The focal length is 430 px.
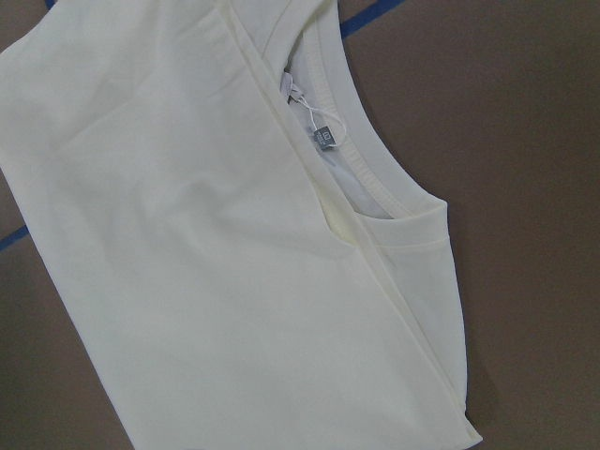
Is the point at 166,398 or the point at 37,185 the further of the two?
the point at 37,185

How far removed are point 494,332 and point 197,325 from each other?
0.235 m

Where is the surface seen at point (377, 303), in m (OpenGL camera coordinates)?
(0.055, -0.058, -0.315)

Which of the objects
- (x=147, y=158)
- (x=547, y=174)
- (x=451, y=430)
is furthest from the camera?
(x=147, y=158)

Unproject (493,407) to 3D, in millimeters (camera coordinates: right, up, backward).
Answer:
(132, -126, -296)

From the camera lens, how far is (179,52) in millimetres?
349

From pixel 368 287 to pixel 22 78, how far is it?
384 millimetres

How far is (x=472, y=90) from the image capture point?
0.279m

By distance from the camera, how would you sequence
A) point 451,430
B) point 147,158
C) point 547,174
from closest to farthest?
1. point 547,174
2. point 451,430
3. point 147,158

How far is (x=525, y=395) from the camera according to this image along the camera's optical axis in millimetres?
288

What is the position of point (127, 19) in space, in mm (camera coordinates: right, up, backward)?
(-147, 173, -365)

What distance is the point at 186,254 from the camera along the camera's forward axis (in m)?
0.369

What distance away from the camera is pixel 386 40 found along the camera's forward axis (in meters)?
0.295

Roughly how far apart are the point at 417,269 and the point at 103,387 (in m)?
0.324

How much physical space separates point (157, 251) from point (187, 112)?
4.83 inches

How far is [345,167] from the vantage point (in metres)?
0.312

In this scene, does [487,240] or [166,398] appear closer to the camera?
[487,240]

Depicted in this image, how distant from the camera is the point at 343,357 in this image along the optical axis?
0.329 meters

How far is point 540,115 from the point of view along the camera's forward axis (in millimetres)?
267

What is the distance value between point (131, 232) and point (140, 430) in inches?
7.49

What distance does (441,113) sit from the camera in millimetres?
287

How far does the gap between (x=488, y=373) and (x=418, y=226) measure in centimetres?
11.1
